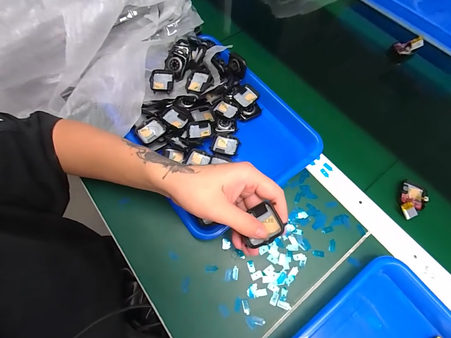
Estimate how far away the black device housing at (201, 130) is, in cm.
37.3
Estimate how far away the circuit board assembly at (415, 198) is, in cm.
34.1
